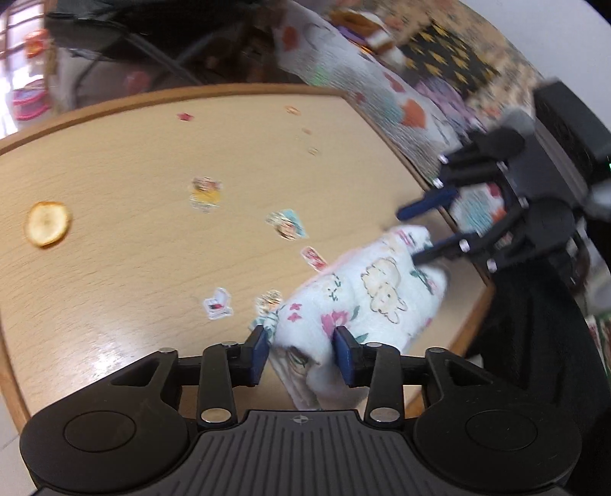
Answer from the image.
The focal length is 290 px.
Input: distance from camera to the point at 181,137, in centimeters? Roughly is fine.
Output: ~18 cm
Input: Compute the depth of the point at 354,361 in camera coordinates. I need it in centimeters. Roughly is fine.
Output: ~10 cm
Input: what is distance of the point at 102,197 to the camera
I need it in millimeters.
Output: ~136 mm
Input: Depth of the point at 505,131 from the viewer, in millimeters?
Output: ~171 mm
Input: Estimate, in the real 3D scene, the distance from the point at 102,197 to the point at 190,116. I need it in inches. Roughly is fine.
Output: ~4 in
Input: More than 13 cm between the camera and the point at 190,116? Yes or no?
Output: yes
